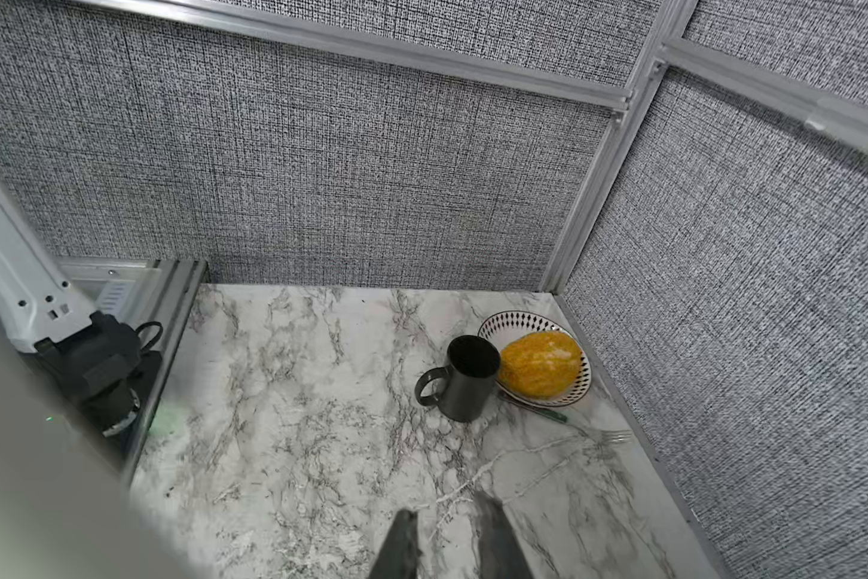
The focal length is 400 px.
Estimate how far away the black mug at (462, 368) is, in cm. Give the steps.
True size ≈ 12.0 cm
Edges: (441, 412), (479, 337)
Apparent size = sqrt((479 - 441)^2 + (412 - 337)^2) = 84 px
Distance = focal length * true size / apparent size = 400 * 12.0 / 84 = 57.1 cm
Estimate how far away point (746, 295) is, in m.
0.560
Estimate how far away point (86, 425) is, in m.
0.455
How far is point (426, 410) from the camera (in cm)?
61.5
